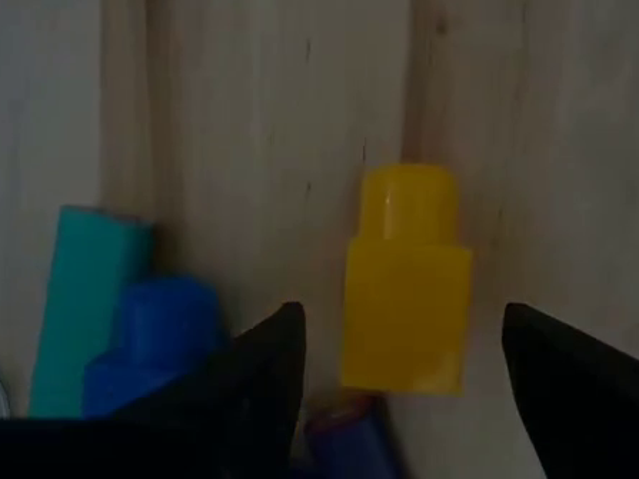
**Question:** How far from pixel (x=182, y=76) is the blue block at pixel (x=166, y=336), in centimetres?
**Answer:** About 7.9 centimetres apart.

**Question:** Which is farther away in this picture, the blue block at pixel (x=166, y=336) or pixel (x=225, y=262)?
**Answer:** Pixel (x=225, y=262) is more distant.

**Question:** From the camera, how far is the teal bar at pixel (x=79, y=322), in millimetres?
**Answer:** Approximately 142 millimetres.

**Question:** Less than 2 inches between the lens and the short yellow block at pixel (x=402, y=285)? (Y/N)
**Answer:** N

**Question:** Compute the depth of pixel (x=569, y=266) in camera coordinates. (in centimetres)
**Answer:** 13.9 centimetres from the camera.

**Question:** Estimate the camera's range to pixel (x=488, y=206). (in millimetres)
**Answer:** About 140 millimetres from the camera.

